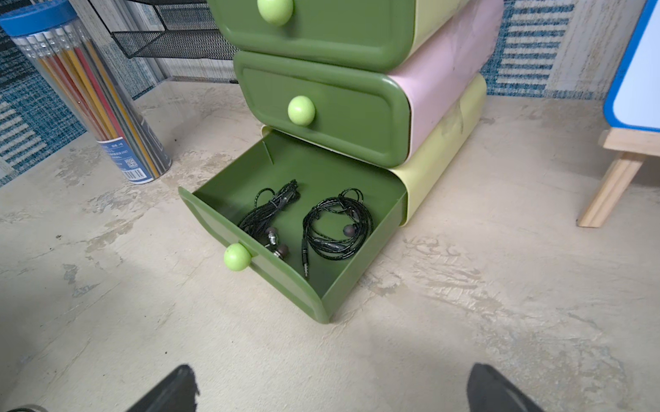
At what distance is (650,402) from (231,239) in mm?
329

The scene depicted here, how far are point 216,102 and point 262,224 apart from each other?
1.259ft

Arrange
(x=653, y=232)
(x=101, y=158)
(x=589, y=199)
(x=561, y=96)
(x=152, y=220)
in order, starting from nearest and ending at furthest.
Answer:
(x=653, y=232) → (x=589, y=199) → (x=152, y=220) → (x=561, y=96) → (x=101, y=158)

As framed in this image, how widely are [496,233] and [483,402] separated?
0.231m

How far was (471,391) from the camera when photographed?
92mm

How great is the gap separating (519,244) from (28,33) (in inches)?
21.06

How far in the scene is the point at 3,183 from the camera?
1.839ft

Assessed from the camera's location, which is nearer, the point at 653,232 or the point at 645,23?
the point at 645,23

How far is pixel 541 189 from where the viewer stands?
0.308 metres

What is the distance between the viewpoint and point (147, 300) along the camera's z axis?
11.60 inches

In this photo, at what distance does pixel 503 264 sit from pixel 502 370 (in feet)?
0.294

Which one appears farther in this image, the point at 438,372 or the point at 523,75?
the point at 523,75

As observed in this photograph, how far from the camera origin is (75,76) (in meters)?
0.342

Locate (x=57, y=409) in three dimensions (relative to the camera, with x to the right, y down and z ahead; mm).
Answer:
(-228, 160, 234)

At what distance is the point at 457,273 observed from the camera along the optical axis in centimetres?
25.8

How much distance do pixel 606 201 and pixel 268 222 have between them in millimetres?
328

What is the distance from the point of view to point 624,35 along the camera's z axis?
14.89 inches

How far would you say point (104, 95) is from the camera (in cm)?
36.9

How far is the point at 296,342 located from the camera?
0.240 meters

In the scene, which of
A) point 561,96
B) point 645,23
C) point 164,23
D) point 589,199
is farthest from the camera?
point 164,23

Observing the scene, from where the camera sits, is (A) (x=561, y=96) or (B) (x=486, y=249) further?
(A) (x=561, y=96)

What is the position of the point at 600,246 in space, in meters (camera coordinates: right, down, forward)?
(0.243, 0.035, 0.252)

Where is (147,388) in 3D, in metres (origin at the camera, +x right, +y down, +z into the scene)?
(-0.152, 0.143, 0.233)
